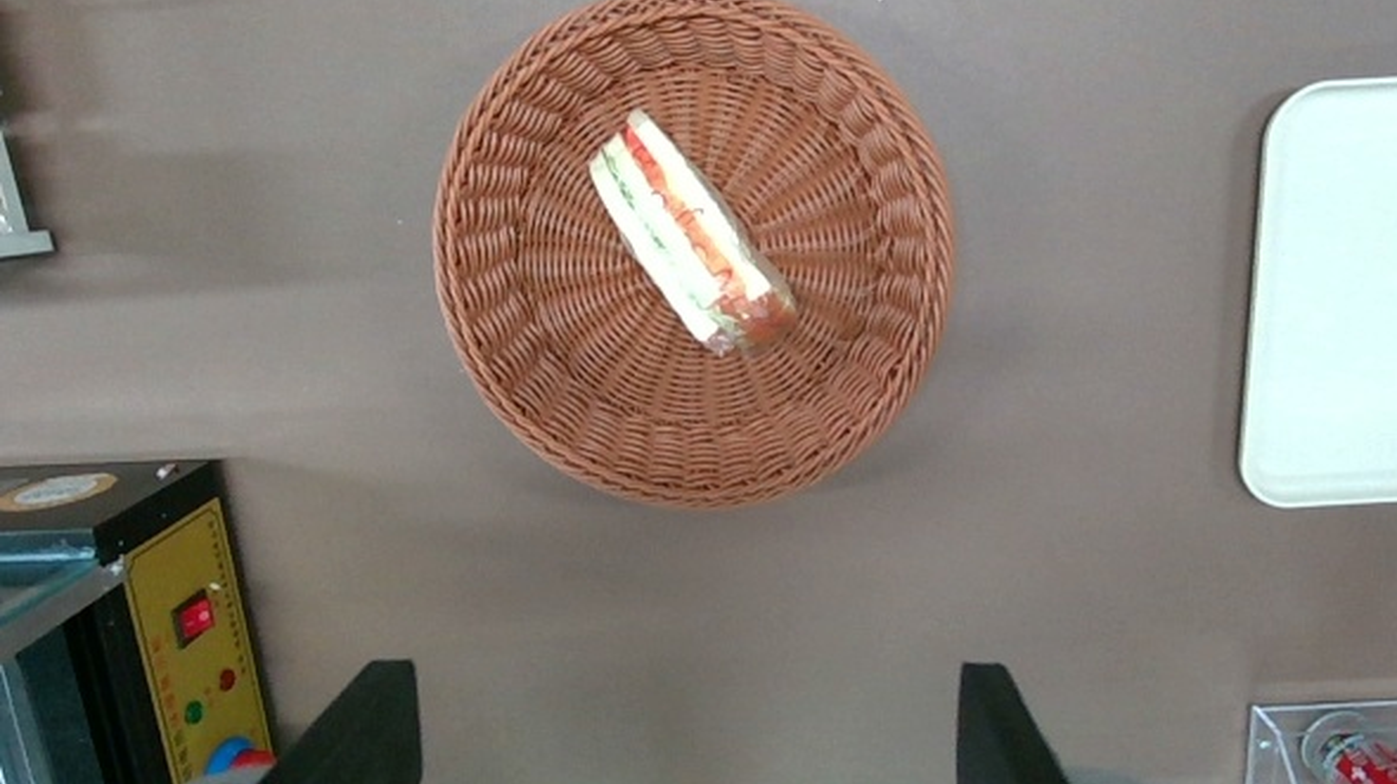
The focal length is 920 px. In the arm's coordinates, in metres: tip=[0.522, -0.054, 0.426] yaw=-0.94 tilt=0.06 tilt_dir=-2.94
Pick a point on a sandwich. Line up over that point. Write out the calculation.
Sandwich: at (692, 235)
Where the gripper would land: (753, 345)
Error right in the picture ≈ -0.030 m
Error up in the picture ≈ 0.057 m
Picture right, in the arm's axes = (cos(yaw), sin(yaw)) = (cos(-0.94), sin(-0.94)) = (0.590, -0.808)
Picture up, in the arm's axes = (-sin(yaw), cos(yaw)) = (0.808, 0.590)
Move = error right * picture right + error up * picture up = -0.030 * (0.590, -0.808) + 0.057 * (0.808, 0.590) = (0.028, 0.058) m
New position = tip + move = (0.522, -0.054) + (0.028, 0.058) = (0.550, 0.004) m
Distance to move = sqrt(0.028^2 + 0.058^2) = 0.064 m
Lined up already (within 0.02 m)? 0.064 >= 0.02, so no
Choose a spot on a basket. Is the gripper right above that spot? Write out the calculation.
Basket: at (512, 349)
Where the gripper would land: (753, 345)
Error right in the picture ≈ -0.148 m
Error up in the picture ≈ -0.014 m
Picture right, in the arm's axes = (cos(yaw), sin(yaw)) = (cos(-0.94), sin(-0.94)) = (0.590, -0.808)
Picture up, in the arm's axes = (-sin(yaw), cos(yaw)) = (0.808, 0.590)
Move = error right * picture right + error up * picture up = -0.148 * (0.590, -0.808) + (-0.014) * (0.808, 0.590) = (-0.099, 0.111) m
New position = tip + move = (0.522, -0.054) + (-0.099, 0.111) = (0.423, 0.057) m
Distance to move = sqrt((-0.099)^2 + 0.111^2) = 0.149 m
Lined up (within 0.02 m)? 0.149 >= 0.02, so no
